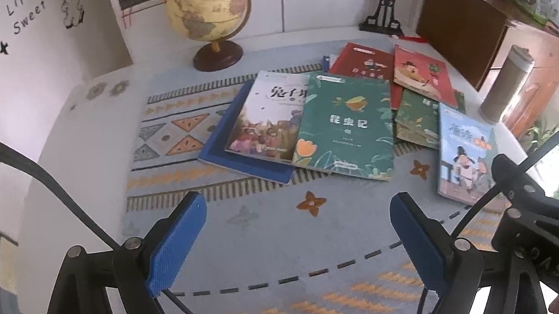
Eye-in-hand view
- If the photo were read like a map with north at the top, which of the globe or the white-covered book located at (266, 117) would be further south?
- The white-covered book.
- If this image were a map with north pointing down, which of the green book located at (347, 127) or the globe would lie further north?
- The green book.
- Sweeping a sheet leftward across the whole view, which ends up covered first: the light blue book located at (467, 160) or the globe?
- The light blue book.
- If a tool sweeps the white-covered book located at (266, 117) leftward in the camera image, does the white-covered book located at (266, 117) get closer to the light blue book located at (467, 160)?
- No.
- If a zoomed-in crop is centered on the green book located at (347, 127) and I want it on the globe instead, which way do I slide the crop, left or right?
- Left.
